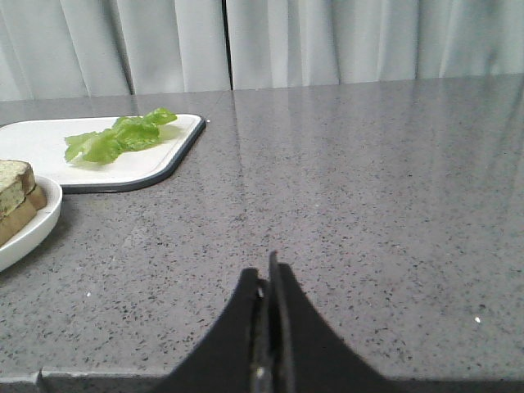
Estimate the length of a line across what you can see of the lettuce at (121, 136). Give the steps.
Physical size ≈ 13.4 cm
Edges: (65, 158), (176, 117)
Apparent size = √((176 - 65)² + (158 - 117)²) = 118 px
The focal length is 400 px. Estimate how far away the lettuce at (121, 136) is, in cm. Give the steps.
Distance from the camera = focal length × physical size / apparent size = 400 × 13.4 / 118 = 45.4 cm
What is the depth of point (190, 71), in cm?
75.4
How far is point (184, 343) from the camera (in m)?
0.21
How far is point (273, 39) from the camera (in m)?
0.72
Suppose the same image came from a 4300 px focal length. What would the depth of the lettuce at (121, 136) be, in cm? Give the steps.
Distance from the camera = focal length × physical size / apparent size = 4300 × 13.4 / 118 = 488.3 cm
